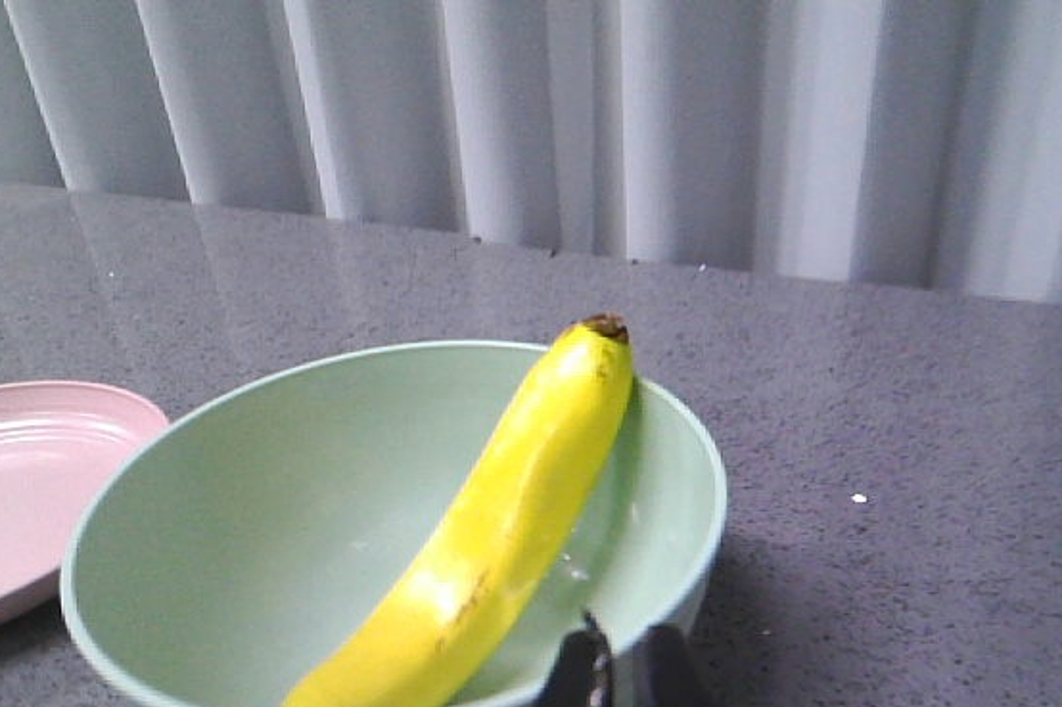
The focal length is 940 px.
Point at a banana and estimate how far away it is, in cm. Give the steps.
Location: (462, 592)
Edges: (445, 516), (537, 584)
Size in the image = √((537 − 445)² + (584 − 516)²) = 114 px
True size ≈ 4.0 cm
Depth = focal length × true size / size in the image = 940 × 4.0 / 114 = 33.0 cm
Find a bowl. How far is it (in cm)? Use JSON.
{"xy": [242, 545], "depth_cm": 34.3}
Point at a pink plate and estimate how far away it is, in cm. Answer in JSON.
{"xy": [62, 435], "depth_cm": 48.7}
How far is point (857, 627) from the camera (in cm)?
36.4
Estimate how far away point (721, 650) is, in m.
0.36
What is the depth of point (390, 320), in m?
0.62
